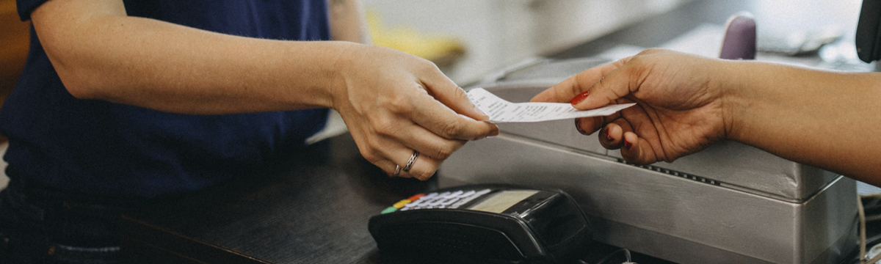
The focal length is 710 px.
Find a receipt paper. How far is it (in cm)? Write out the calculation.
Position in the image: (531, 109)
Endpoints: (471, 102), (635, 104)
Size in the image = sqrt((635 - 471)**2 + (104 - 102)**2) = 164 px
True size ~ 13.0 cm
Depth = focal length * true size / size in the image = 710 * 13.0 / 164 = 56.3 cm
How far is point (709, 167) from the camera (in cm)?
56.5
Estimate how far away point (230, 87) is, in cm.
59.7
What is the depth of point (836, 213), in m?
0.570
